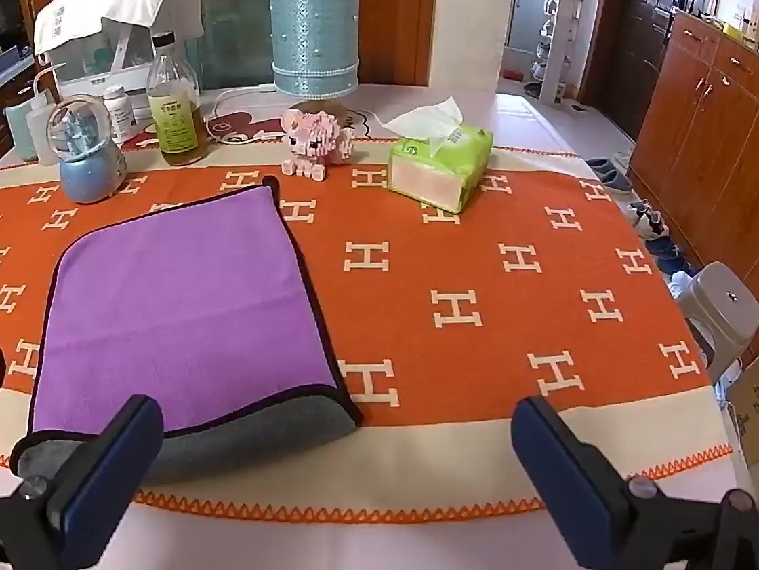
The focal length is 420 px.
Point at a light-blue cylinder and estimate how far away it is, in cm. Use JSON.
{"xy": [315, 10], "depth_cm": 48.1}
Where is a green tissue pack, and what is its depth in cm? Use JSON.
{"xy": [436, 169], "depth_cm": 46.3}
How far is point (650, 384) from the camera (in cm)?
31.6
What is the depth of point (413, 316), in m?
0.384
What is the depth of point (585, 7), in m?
2.183
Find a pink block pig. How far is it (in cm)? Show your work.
Position in the image: (315, 139)
Opposite edges: (284, 141), (351, 150)
Apparent span = sqrt((351 - 284)^2 + (150 - 141)^2) = 68 px
Physical span: about 9.0 cm
Depth = focal length * physical span / apparent span = 420 * 9.0 / 68 = 55.6 cm
